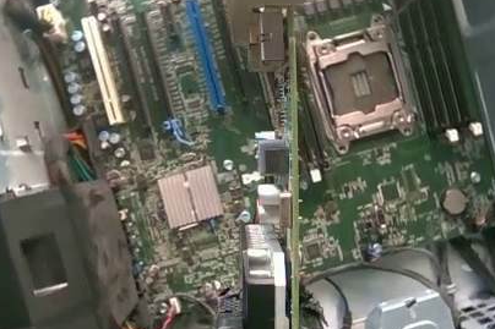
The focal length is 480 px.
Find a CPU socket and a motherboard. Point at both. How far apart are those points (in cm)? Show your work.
CPU socket: pixel (358, 71), depth ≈ 39.3 cm
Motherboard: pixel (175, 114), depth ≈ 39.2 cm
Offset in the image plane ≈ 15.2 cm
Depth offset = 39.3 - 39.2 = 0.1 cm
Distance = sqrt(offset in the image plane^2 + depth offset^2) = sqrt(15.2^2 + 0.1^2) = 15.2 cm
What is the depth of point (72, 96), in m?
0.383
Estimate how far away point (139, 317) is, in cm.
36.8
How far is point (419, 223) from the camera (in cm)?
40.0
